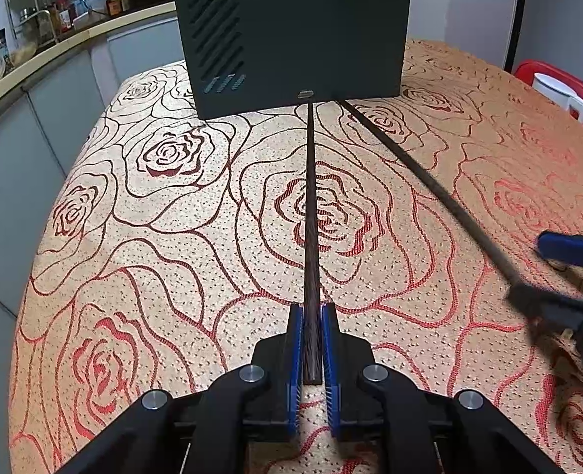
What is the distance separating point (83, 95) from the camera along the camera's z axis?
79.4 centimetres

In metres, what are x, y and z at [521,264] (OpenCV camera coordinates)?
(0.131, 0.015, 0.140)

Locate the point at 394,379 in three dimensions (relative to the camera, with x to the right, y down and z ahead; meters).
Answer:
(0.027, 0.039, 0.074)

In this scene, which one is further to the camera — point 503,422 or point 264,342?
point 264,342

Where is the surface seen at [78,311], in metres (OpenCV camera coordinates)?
(-0.118, 0.041, 0.138)

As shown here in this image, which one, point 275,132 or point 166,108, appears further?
point 166,108

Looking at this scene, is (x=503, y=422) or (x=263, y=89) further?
(x=263, y=89)

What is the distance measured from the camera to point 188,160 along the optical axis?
0.224 meters

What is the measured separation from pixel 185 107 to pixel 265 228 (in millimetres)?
212

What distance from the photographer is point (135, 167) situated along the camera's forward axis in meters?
0.226

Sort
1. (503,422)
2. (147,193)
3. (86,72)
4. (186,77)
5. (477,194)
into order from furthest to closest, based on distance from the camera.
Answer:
(86,72) → (186,77) → (147,193) → (477,194) → (503,422)

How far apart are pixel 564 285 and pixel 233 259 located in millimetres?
192

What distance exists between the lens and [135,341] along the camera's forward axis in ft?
0.417

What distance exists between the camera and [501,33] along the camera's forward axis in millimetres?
735

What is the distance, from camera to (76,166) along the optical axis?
0.242 m

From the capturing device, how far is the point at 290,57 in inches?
9.54

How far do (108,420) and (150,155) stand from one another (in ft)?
0.673

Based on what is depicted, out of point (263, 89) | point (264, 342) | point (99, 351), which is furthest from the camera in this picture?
point (263, 89)

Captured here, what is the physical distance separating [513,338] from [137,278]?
0.194 meters

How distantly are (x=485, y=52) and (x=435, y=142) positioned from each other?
1.002 m

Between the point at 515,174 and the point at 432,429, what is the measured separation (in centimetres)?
22.0

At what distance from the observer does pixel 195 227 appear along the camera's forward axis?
0.574ft

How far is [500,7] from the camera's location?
655 mm
